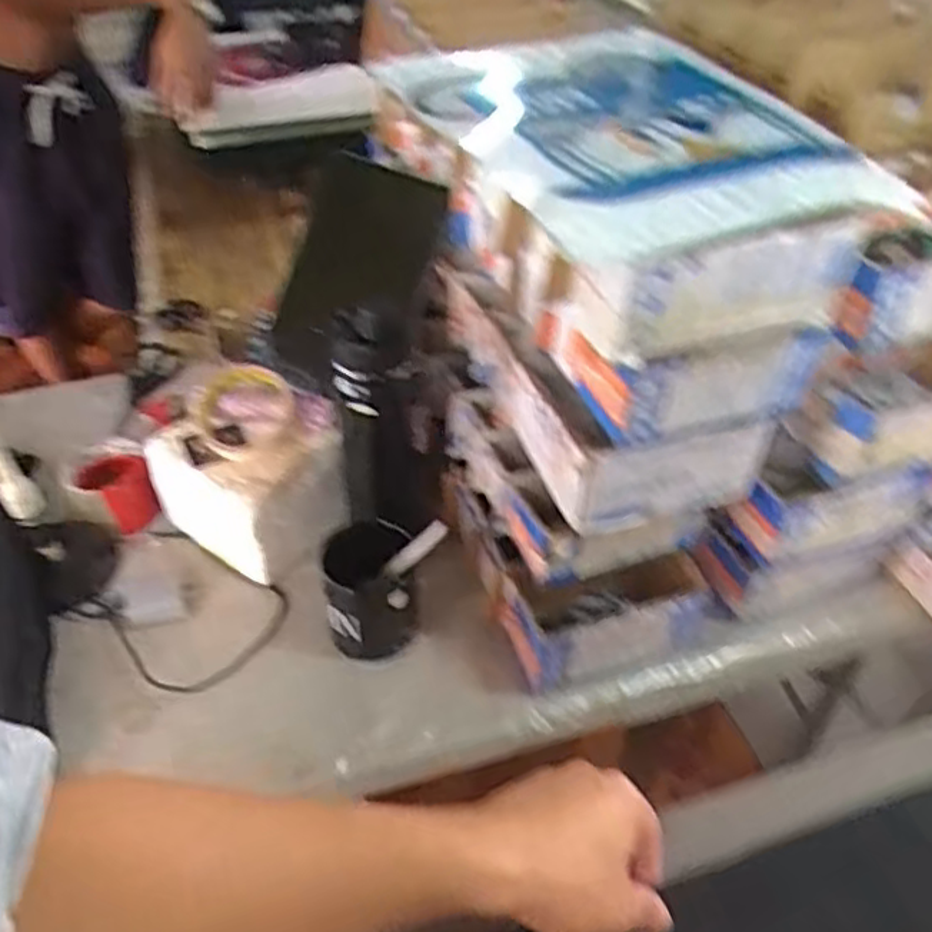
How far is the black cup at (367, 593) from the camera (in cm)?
72.9
